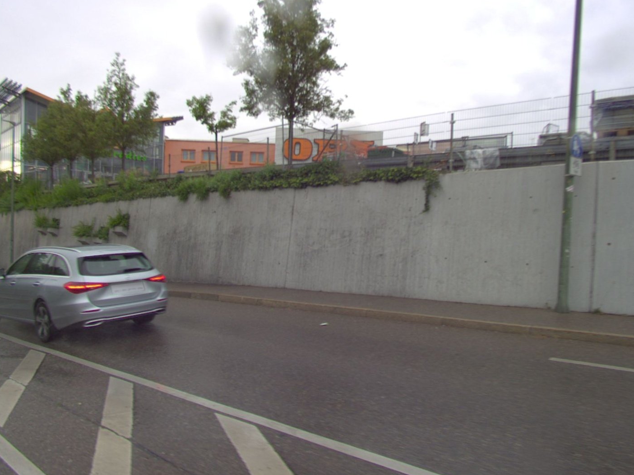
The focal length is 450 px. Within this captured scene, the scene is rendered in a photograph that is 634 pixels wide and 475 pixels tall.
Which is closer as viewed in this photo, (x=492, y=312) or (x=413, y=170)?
(x=492, y=312)

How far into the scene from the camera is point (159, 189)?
15639 millimetres

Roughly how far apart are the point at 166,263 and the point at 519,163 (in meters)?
6.47

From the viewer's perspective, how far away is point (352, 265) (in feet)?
34.3

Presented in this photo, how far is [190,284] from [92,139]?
21.1m

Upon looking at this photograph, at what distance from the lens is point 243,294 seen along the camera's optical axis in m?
10.3

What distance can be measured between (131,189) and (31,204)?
1090cm

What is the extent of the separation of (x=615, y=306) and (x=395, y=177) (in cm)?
468

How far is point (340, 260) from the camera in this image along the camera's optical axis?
10.7 m

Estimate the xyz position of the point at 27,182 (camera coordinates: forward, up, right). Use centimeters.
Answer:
(2705, 323, -1755)

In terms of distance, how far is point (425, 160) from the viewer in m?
10.3

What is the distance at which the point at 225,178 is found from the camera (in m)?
13.5

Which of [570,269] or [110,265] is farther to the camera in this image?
[570,269]

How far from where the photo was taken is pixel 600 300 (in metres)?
7.45

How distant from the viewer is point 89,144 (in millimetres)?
23808

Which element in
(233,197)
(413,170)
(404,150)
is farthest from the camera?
(233,197)

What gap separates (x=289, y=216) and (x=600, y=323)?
7186mm

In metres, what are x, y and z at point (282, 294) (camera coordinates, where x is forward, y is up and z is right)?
(10.43, -1.28, -0.81)

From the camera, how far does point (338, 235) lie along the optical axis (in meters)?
10.7

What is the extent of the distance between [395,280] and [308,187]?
3.36m

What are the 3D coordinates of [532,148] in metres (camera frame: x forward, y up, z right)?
(8.91, 1.69, 4.25)

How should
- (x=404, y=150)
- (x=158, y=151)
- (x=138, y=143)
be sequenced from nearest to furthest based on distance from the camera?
(x=404, y=150) < (x=138, y=143) < (x=158, y=151)

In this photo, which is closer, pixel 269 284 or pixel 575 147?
pixel 575 147
